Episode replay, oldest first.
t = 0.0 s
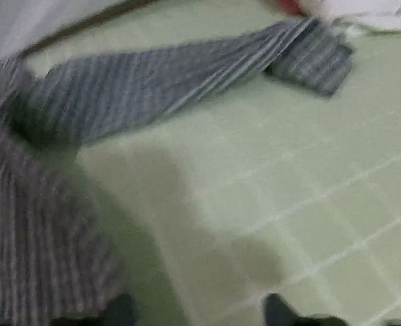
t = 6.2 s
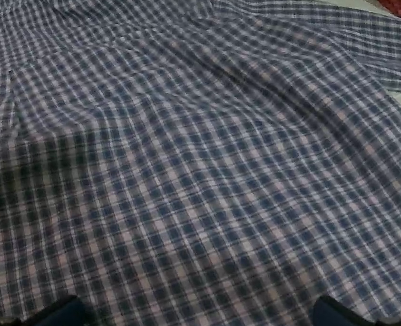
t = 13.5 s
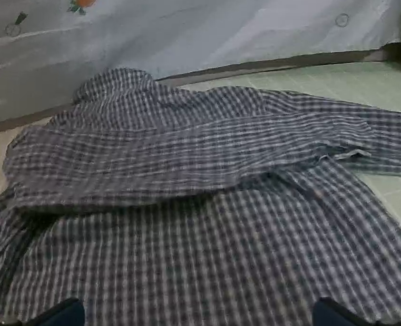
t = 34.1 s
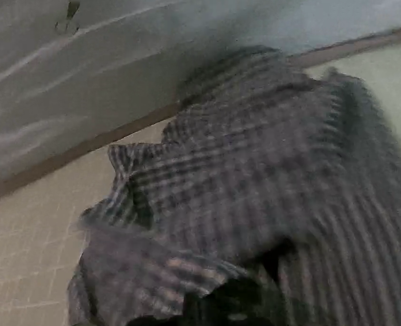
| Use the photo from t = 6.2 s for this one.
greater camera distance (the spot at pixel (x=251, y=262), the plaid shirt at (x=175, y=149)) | The plaid shirt at (x=175, y=149) |
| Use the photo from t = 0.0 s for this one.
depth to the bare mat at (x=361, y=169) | 266 millimeters |
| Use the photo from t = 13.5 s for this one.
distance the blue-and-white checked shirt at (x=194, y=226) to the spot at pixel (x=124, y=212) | 73 millimeters |
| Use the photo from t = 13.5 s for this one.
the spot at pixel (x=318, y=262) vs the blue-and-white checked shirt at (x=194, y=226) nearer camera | The spot at pixel (x=318, y=262) |
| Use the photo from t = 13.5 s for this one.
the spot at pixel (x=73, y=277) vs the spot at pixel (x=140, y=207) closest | The spot at pixel (x=73, y=277) |
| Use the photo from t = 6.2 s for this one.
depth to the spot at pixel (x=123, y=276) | 160 millimeters |
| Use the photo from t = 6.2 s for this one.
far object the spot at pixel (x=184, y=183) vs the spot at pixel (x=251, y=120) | The spot at pixel (x=251, y=120) |
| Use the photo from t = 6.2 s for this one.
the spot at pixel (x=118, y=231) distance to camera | 176 millimeters |
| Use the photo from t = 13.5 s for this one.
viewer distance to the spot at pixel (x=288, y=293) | 249 millimeters |
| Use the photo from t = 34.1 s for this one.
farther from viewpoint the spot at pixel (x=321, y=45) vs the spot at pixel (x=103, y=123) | The spot at pixel (x=103, y=123) |
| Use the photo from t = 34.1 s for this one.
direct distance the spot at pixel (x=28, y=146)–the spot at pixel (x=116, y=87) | 194 millimeters |
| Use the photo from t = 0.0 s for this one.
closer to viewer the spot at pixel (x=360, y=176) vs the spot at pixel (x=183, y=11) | The spot at pixel (x=360, y=176) |
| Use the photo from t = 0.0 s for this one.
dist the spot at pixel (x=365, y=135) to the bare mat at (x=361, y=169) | 41 millimeters |
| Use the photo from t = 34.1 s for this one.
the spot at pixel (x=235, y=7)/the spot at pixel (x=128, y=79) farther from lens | The spot at pixel (x=128, y=79) |
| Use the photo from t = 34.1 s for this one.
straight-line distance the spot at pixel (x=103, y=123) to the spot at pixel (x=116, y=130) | 22 millimeters |
